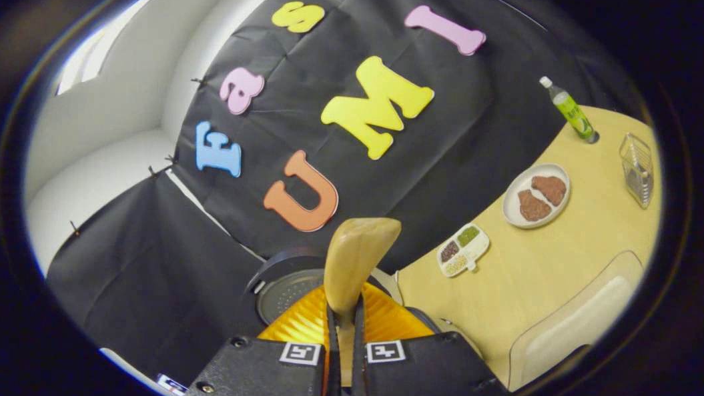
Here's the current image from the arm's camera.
1. Which lies at a shorter distance from the camera: pixel (195,164) or pixel (474,154)?
A. pixel (195,164)
B. pixel (474,154)
B. pixel (474,154)
2. What's the range from the camera to pixel (264,278)?
A. 0.190 m
B. 0.273 m
B. 0.273 m
3. Is pixel (273,112) farther from the camera than pixel (407,58), or is it the other way around?
A. pixel (407,58)
B. pixel (273,112)
B. pixel (273,112)
4. Tell me how far into the scene pixel (338,93) sits, measured from the camera.
A. 0.466 m
B. 0.299 m
C. 0.725 m
C. 0.725 m
5. Compute the depth of pixel (305,39) in camera coordinates.
A. 0.647 m
B. 1.229 m
A. 0.647 m
